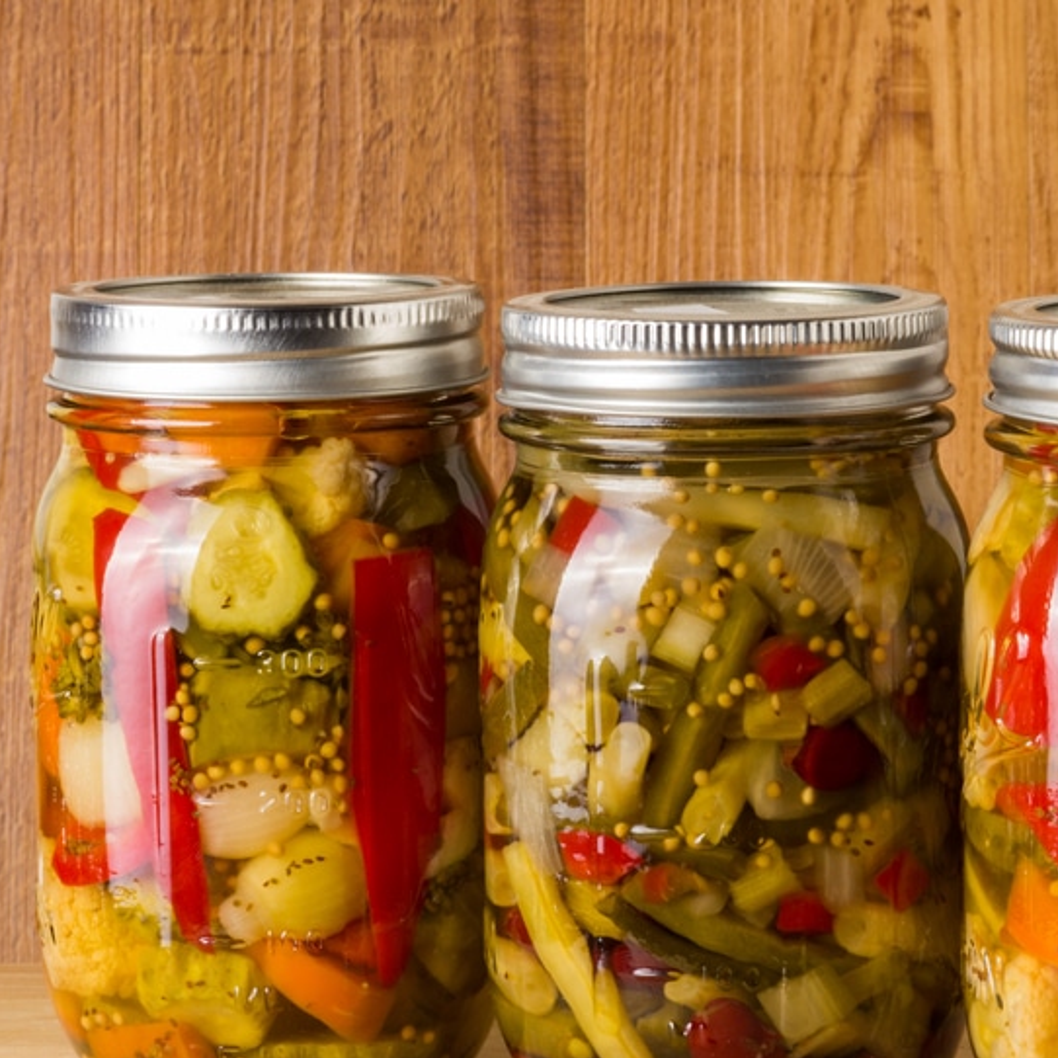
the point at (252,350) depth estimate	60cm.
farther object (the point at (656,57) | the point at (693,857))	The point at (656,57).
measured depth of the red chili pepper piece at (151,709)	61cm.
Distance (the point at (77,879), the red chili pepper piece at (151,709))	4cm.
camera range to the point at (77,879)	62cm.
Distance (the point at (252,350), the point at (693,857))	11cm.
